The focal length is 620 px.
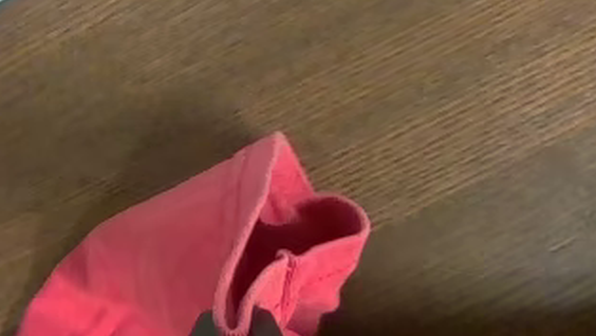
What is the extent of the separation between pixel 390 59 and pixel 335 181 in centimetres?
5.0

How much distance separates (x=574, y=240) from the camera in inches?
8.95

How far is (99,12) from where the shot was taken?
0.239 meters

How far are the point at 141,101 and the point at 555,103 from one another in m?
0.154

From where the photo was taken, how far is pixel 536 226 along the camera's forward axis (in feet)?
0.749

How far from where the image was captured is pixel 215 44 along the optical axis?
0.776ft

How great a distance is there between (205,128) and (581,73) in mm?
140

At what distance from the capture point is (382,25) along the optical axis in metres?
0.235

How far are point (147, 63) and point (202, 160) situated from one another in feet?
0.146

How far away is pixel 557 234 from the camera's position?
0.228m

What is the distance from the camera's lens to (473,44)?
0.767 ft

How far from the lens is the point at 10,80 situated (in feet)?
0.781

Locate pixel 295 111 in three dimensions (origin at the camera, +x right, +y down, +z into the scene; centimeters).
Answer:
(-0.1, -2.2, 23.4)

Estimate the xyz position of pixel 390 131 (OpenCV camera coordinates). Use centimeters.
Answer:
(3.4, -1.4, 23.2)

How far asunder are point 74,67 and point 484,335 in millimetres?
183

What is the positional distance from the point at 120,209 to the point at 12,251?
46mm

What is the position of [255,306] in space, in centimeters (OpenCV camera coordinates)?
(-0.7, 2.2, 9.8)

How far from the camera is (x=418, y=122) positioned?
0.761 feet
